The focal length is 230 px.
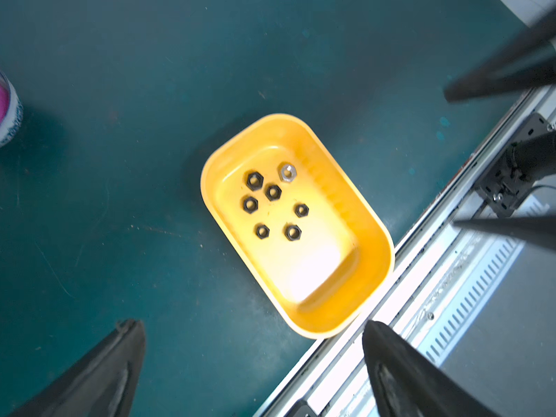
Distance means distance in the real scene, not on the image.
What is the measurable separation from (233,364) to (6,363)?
0.880 feet

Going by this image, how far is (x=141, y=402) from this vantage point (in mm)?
275

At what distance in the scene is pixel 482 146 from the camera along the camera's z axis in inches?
17.20

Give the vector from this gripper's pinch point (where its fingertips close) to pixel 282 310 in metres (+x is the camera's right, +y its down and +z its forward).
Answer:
(0.014, 0.058, 0.169)

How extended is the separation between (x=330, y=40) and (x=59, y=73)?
1.412ft

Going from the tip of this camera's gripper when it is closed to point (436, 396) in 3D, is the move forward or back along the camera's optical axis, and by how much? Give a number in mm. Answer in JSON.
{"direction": "back", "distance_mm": 28}

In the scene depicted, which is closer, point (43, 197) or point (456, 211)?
point (43, 197)

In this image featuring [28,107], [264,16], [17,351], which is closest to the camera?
[17,351]

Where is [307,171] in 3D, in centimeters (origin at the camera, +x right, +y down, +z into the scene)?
(4.1, -5.3, 35.3)

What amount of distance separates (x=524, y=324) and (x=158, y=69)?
66.2cm

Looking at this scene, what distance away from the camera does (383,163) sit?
39.3 cm

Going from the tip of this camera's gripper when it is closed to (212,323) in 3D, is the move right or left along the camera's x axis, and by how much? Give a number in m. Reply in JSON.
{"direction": "left", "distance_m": 0.078}

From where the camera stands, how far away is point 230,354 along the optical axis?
1.001ft

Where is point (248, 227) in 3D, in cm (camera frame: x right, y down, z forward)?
(-4.4, 2.5, 33.1)

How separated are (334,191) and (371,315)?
0.577ft

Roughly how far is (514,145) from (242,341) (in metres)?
0.533

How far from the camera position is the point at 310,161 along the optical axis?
0.334 meters

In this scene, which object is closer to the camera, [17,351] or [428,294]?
[17,351]

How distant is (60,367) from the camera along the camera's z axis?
0.260 m

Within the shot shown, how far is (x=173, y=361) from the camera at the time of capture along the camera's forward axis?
0.947 feet

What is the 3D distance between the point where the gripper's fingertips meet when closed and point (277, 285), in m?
0.238

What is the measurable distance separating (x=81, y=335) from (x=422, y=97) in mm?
611

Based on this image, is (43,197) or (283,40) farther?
(283,40)

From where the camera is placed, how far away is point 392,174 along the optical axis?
0.394 metres

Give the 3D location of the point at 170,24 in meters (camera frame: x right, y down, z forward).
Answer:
(-0.174, -0.277, 0.350)

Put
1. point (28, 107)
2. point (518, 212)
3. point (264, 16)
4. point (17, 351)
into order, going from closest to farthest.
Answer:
point (17, 351) → point (28, 107) → point (264, 16) → point (518, 212)

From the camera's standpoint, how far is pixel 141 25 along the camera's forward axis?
34.0cm
